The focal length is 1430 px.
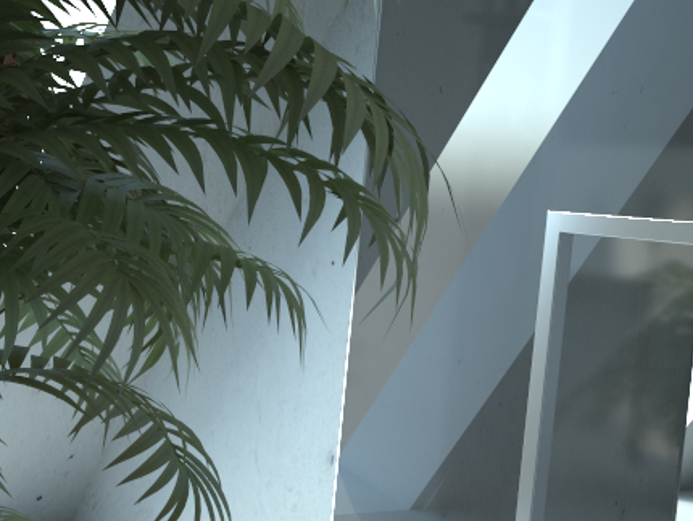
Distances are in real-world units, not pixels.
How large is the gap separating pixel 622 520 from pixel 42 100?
134 centimetres

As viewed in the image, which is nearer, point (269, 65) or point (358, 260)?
point (269, 65)

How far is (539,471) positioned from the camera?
2.05 meters

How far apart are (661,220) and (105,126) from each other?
41.2 inches

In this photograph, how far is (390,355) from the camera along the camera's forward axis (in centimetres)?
251

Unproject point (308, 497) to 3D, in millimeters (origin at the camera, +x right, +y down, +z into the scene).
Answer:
(-71, 446, 2673)

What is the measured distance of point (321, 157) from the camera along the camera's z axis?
2.70m

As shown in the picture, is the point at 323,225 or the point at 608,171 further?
the point at 323,225

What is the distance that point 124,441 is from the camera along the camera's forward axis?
127 inches

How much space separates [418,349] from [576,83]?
545 millimetres

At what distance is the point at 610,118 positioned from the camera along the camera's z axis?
7.04 feet

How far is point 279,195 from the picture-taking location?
2797 mm

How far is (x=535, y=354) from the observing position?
2.06 m

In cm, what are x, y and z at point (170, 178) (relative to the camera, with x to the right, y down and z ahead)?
(-34, -16, 278)

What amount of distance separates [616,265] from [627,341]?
4.5 inches

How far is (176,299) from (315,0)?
177 cm

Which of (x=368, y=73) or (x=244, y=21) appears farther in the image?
(x=368, y=73)

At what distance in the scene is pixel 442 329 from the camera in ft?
7.91

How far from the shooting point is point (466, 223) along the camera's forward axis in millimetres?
2378

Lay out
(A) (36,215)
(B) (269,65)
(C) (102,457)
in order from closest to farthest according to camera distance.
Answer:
1. (B) (269,65)
2. (A) (36,215)
3. (C) (102,457)

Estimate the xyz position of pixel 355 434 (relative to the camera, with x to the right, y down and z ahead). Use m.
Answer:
(0.02, 0.32, 2.58)

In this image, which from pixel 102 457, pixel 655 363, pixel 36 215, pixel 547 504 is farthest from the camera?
pixel 102 457

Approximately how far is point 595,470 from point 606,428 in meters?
0.07
